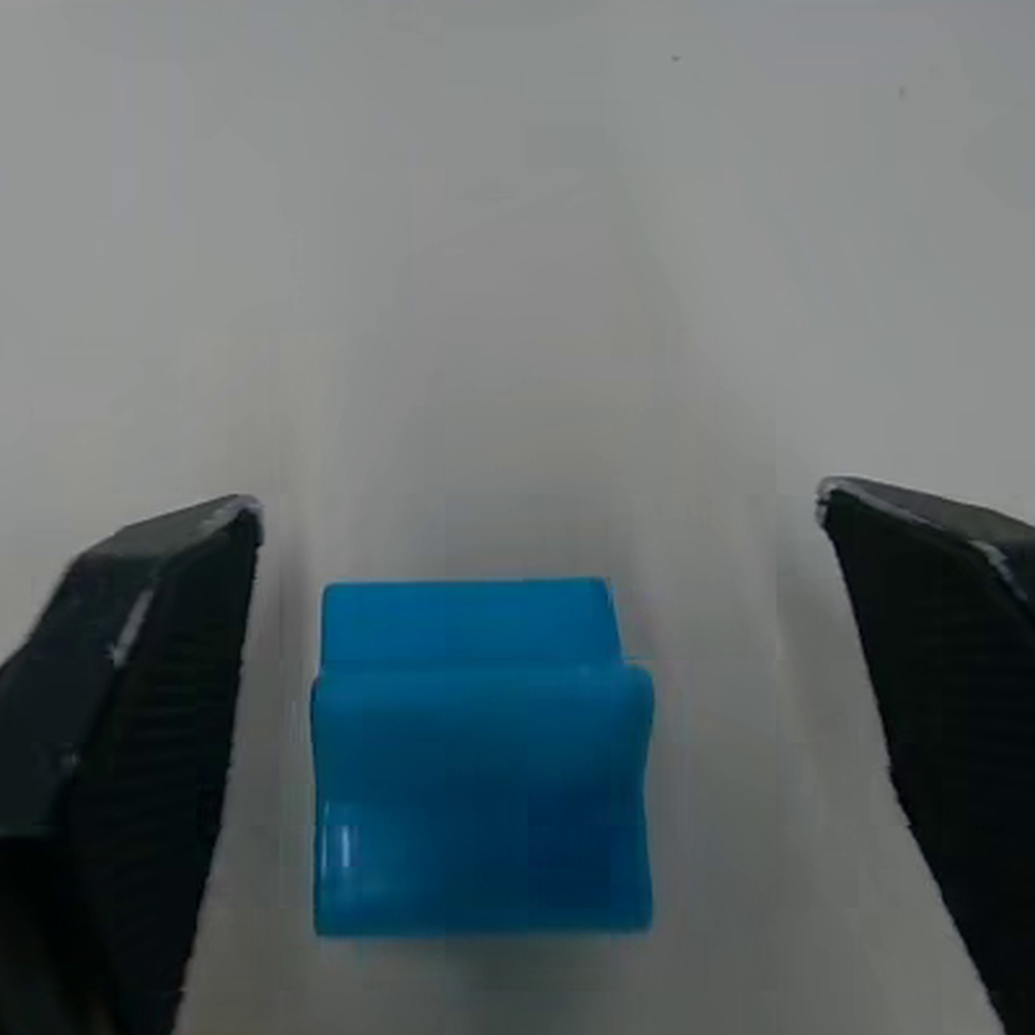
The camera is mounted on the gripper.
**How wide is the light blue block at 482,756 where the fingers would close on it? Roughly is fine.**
It's about 29 mm across.

